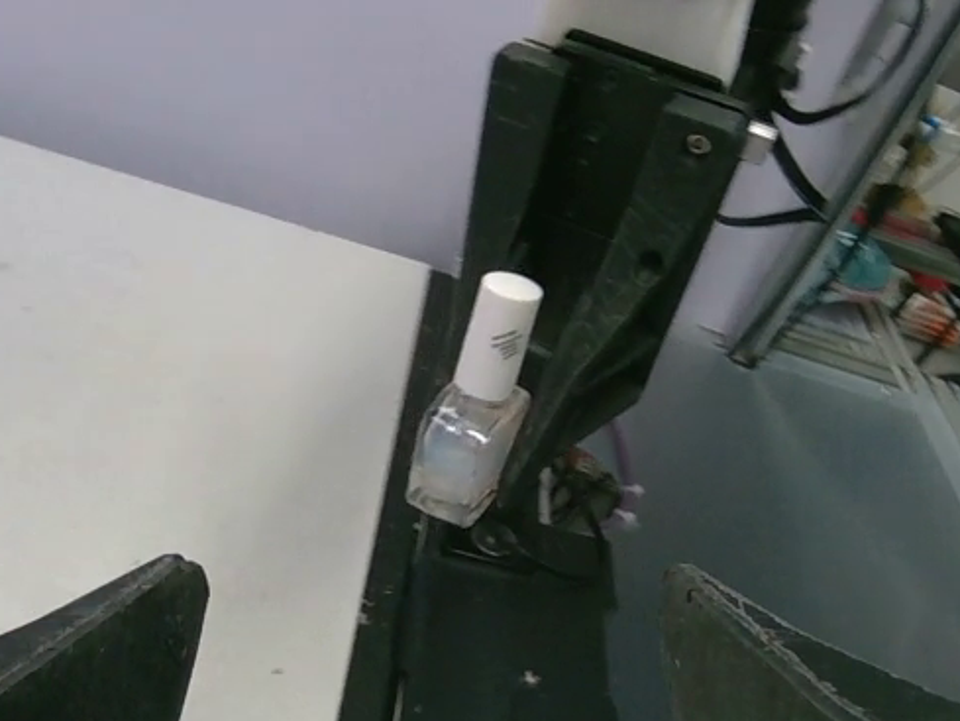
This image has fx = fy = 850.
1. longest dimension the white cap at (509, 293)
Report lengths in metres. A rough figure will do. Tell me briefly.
It comes to about 0.03 m.
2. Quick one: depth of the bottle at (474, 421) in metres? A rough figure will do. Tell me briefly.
I'd say 0.23 m.
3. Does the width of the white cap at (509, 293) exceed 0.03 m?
no
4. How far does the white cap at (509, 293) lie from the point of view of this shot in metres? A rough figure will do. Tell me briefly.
It's roughly 0.21 m from the lens.
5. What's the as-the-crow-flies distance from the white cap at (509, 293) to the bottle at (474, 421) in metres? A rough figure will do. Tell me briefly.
My estimate is 0.04 m.
